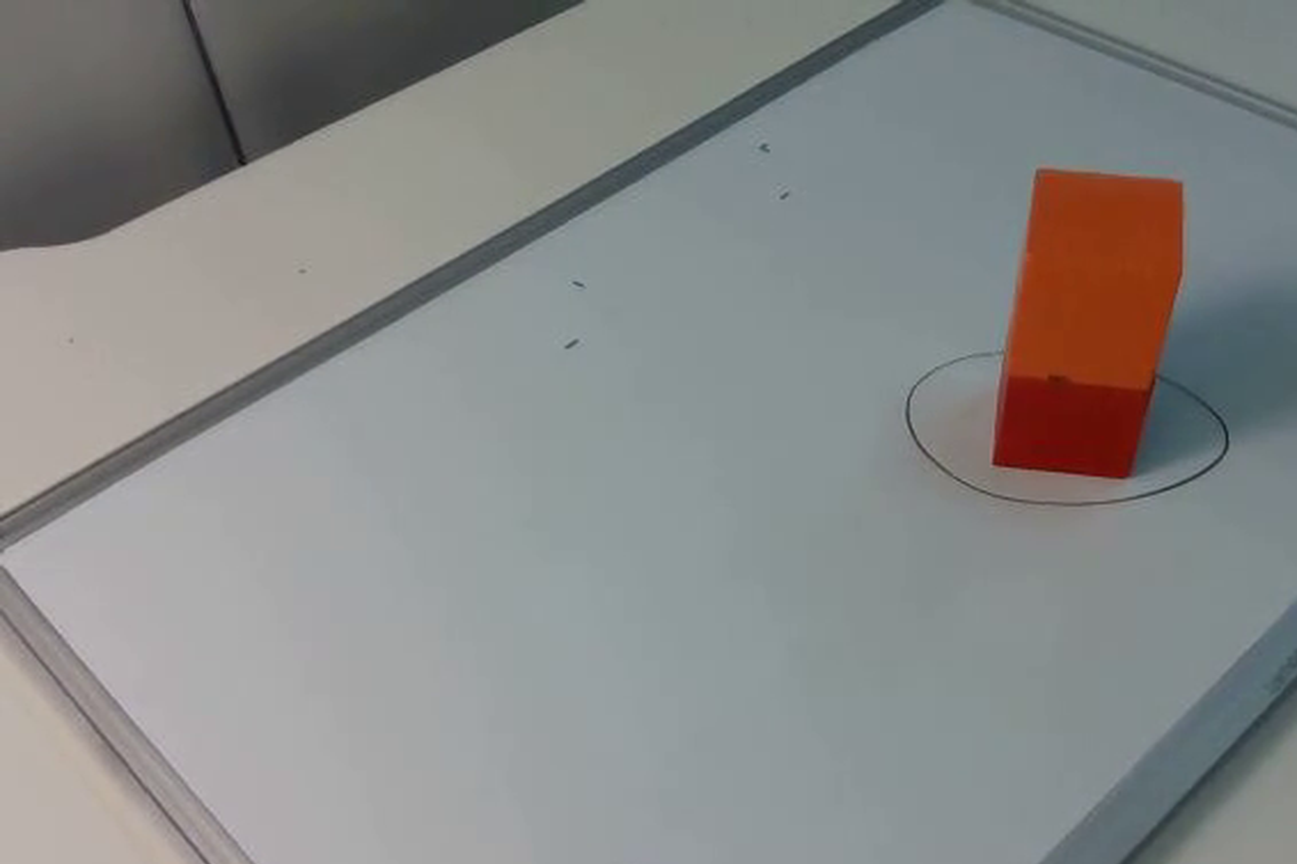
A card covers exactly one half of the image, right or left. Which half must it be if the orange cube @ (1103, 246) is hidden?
right

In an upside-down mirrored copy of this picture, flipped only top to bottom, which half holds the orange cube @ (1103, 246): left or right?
right

